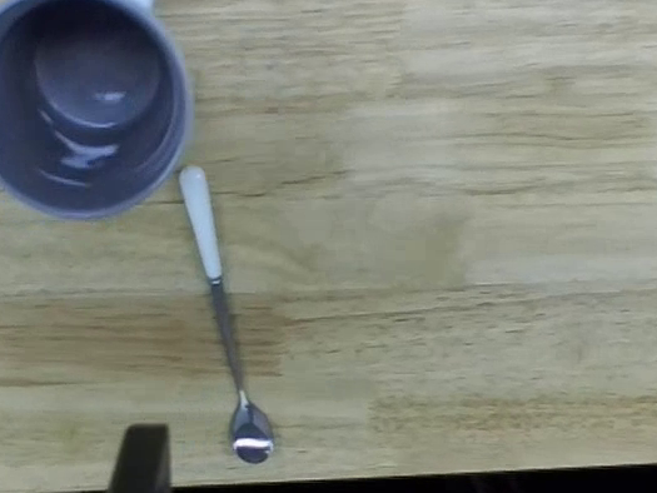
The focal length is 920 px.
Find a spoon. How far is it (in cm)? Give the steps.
Pixel: (248, 427)
Opposite edges: (197, 166), (256, 462)
Apparent span = sqrt((256 - 197)^2 + (462 - 166)^2) = 302 px
Actual span ≈ 17.3 cm
Distance = focal length * actual span / apparent span = 920 * 17.3 / 302 = 52.7 cm
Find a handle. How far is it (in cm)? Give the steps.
Pixel: (198, 198)
Opposite edges: (188, 166), (219, 280)
Apparent span = sqrt((219 - 188)^2 + (280 - 166)^2) = 118 px
Actual span ≈ 6.2 cm
Distance = focal length * actual span / apparent span = 920 * 6.2 / 118 = 48.3 cm
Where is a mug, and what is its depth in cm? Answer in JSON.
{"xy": [75, 101], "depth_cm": 44.7}
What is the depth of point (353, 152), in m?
0.47
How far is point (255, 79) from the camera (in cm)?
45.5
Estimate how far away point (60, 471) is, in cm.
53.7
